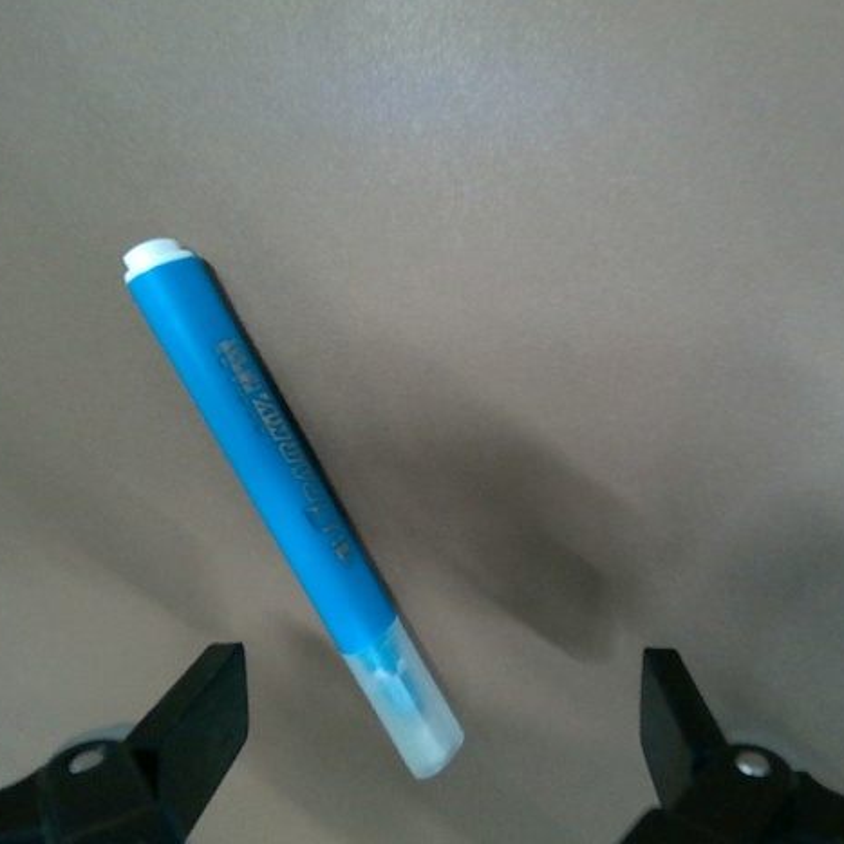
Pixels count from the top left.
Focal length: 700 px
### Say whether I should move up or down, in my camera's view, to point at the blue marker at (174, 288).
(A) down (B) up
B

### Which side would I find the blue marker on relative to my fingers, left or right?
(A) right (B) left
B

